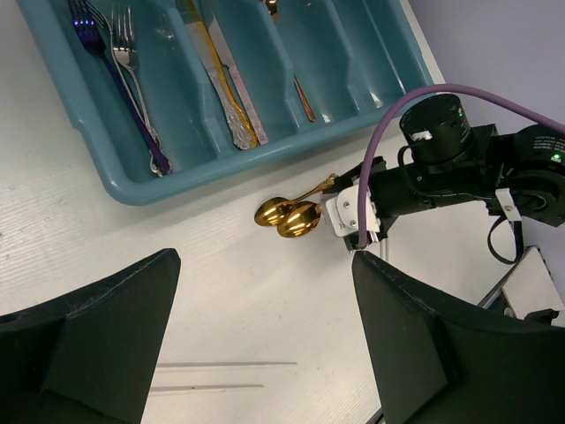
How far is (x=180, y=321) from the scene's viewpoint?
0.386 metres

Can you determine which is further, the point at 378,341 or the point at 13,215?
the point at 13,215

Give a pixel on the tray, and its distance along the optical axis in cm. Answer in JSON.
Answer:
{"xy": [101, 167], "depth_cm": 29.4}

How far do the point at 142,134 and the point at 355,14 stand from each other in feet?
1.400

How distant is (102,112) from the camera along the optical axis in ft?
1.220

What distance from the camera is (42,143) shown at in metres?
0.355

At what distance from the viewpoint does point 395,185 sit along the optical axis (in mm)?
379

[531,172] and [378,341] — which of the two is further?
[531,172]

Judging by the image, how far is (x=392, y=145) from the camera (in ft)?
2.007

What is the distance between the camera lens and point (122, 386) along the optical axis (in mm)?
98

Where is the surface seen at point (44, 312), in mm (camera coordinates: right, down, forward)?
(-55, 22, 80)

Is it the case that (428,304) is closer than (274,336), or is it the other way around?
(428,304)

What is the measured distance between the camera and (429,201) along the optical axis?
36.6 centimetres

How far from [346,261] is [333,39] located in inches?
12.88

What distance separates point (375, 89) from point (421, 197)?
0.302 metres

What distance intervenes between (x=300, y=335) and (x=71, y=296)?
0.394m

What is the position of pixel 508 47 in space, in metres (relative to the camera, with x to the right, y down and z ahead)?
(0.445, -0.331, 0.662)

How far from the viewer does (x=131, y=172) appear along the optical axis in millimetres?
377
